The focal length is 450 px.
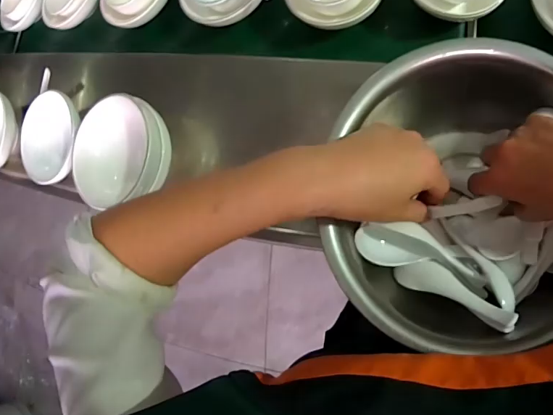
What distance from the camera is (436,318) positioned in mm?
355

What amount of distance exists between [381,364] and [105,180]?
0.336 m

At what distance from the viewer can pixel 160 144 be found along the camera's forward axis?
448mm

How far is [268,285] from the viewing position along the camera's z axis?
4.681 feet

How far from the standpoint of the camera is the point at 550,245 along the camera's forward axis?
12.62 inches

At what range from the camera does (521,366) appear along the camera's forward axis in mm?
239

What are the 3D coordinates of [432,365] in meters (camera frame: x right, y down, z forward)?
(0.093, 0.105, 0.265)

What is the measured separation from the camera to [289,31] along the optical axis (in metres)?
0.534

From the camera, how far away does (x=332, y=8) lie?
1.438 ft

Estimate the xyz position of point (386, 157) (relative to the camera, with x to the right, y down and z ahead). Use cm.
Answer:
(7.0, -3.2, 27.6)

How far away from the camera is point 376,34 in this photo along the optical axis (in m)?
0.510

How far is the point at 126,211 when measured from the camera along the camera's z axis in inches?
11.83

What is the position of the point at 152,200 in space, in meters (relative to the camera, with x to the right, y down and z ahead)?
(-0.085, -0.001, 0.297)
